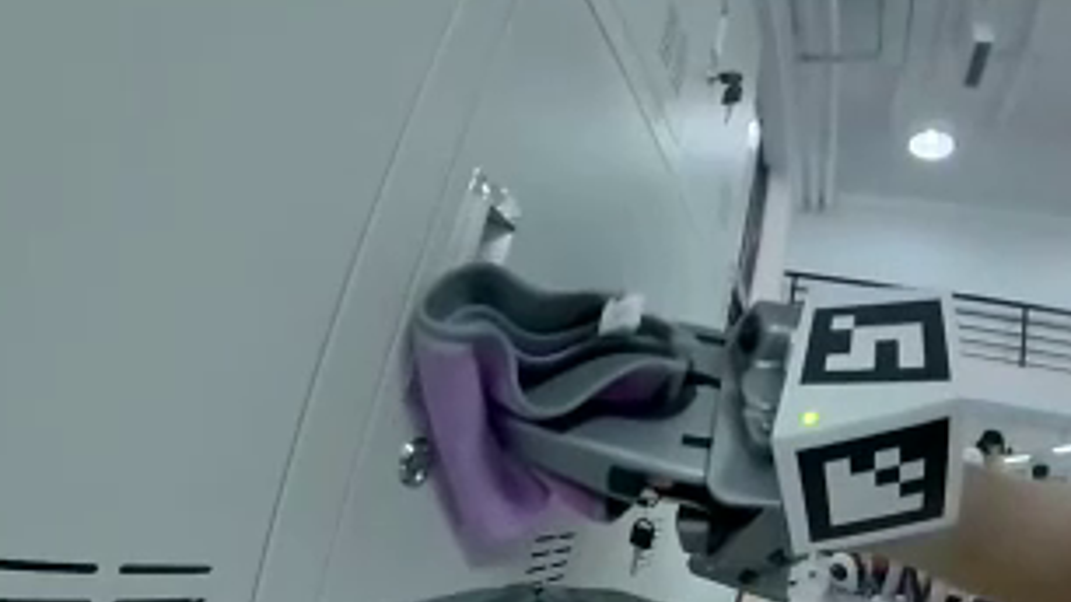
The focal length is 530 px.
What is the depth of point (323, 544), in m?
0.184
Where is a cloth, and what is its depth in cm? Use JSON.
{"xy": [498, 344], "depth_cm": 20.4}
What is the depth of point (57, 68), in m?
0.090
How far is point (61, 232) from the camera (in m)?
0.099
